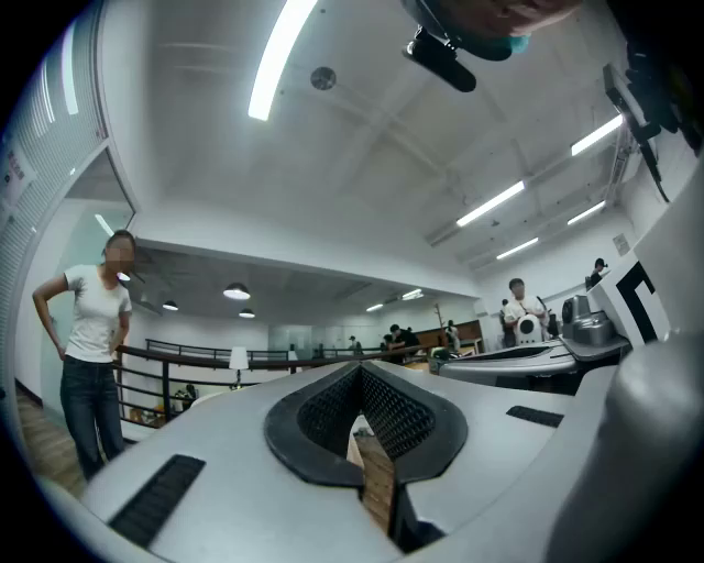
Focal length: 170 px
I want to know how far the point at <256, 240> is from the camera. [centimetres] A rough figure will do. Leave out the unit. 180
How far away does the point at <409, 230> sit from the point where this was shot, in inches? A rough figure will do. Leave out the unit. 151
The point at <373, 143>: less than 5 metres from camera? Yes.
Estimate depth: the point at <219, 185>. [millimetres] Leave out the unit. 1755
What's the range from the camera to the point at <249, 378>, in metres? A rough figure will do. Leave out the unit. 5.15
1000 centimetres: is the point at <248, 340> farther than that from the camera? No.
